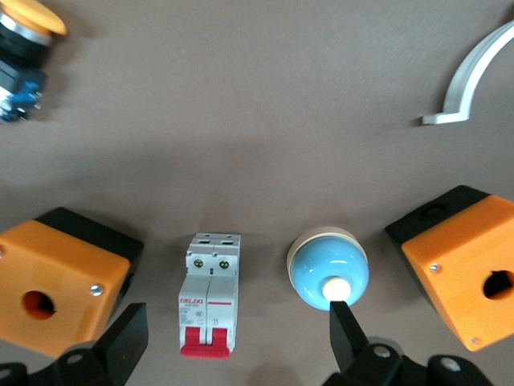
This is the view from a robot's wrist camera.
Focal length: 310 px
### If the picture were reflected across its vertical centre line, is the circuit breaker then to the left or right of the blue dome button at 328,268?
right

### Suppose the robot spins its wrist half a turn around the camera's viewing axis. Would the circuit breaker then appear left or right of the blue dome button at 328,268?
right

